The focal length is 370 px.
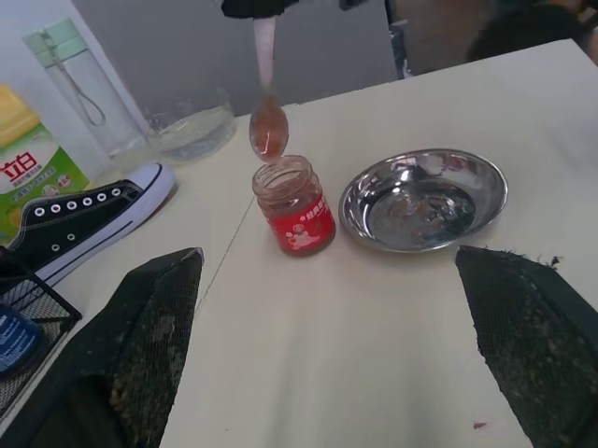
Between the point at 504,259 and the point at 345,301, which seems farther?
the point at 345,301

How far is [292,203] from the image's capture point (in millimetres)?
306

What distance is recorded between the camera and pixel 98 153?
66.1 centimetres

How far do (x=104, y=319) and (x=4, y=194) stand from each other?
1.669 ft

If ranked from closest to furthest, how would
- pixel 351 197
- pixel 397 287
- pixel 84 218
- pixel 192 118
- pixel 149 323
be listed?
pixel 149 323 → pixel 397 287 → pixel 351 197 → pixel 84 218 → pixel 192 118

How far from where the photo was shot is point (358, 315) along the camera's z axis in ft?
0.910

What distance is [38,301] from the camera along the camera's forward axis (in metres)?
0.423

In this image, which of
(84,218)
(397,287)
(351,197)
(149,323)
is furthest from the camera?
(84,218)

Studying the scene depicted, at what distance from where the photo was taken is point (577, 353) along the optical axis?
5.9 cm

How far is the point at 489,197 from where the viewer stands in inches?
11.74

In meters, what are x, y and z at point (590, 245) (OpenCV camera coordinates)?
(0.204, 0.014, 0.254)

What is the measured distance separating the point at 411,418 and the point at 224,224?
0.926ft

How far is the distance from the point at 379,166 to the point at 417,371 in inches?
7.86

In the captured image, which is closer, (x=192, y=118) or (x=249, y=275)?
(x=249, y=275)

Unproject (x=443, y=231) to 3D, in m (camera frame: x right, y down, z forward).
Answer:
(0.118, 0.005, 0.299)

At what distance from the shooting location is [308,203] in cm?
31.0

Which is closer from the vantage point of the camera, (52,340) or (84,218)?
(52,340)

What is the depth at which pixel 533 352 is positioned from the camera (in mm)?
69

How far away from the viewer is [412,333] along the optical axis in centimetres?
25.0

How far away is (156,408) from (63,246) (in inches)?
17.57

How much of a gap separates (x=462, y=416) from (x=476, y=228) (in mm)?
133

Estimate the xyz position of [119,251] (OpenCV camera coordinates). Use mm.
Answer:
(-222, 32, 451)

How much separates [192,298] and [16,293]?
43.9cm
